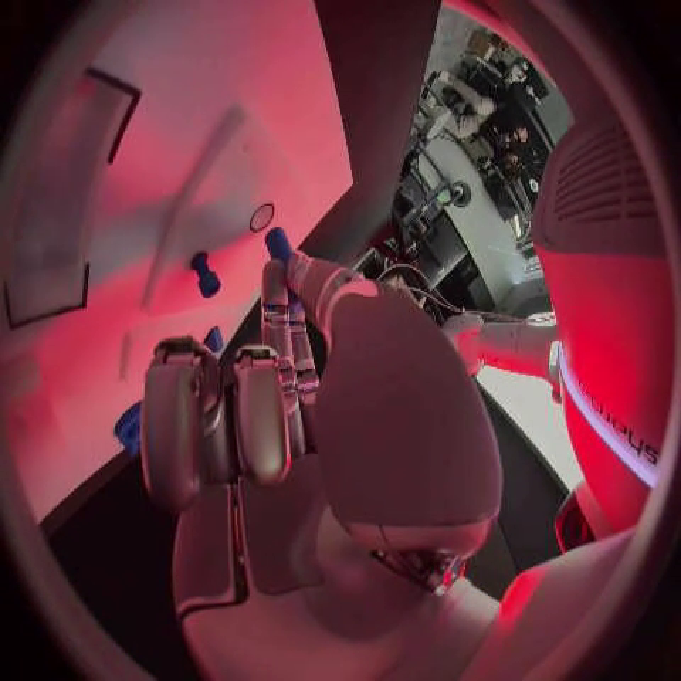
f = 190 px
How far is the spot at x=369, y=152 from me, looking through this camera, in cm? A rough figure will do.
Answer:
Depth: 17 cm.
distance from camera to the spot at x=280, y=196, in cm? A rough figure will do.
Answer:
13 cm from the camera.
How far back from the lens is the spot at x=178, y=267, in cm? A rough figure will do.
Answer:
Roughly 9 cm.
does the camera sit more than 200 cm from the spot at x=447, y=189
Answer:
No
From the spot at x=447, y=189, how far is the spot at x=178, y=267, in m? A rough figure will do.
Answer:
roughly 1.64 m
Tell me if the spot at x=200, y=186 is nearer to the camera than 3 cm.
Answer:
No
